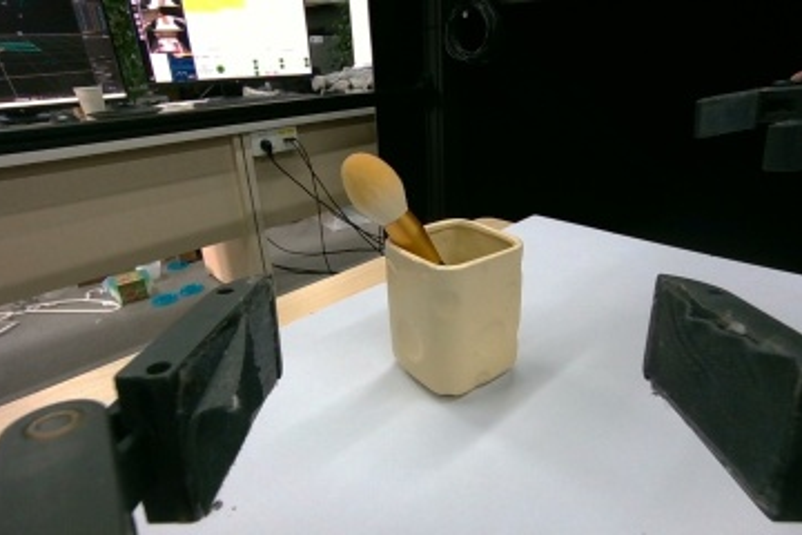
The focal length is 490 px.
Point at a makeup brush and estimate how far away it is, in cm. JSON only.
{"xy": [375, 188], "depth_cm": 32.4}
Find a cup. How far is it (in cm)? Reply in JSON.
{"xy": [455, 297], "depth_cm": 32.2}
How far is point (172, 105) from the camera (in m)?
1.480
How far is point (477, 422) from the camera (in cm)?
34.2
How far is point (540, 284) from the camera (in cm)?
53.9
